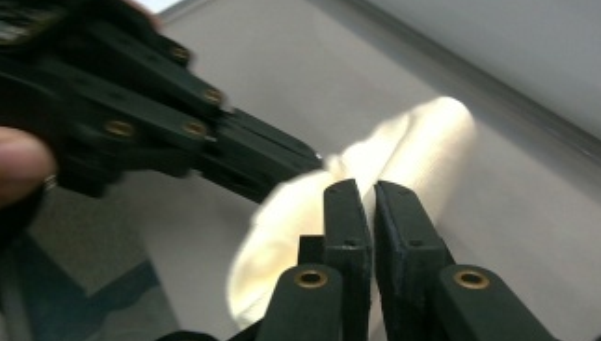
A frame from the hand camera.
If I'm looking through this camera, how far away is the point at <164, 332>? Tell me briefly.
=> Estimated at 15.7 cm.
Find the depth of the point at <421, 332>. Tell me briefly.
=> Looks like 7.3 cm.
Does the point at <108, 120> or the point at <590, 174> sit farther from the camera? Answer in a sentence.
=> The point at <590, 174> lies farther out.
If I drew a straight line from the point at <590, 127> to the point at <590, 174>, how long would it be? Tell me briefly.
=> Just about 1.9 cm.
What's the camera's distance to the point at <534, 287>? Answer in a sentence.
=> The depth is 13.4 cm.
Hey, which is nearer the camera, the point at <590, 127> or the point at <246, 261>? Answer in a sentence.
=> The point at <246, 261> is closer to the camera.
